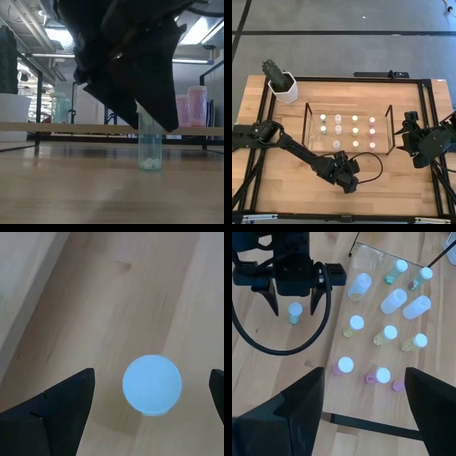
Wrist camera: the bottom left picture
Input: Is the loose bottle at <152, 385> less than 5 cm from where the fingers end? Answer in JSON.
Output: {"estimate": true}
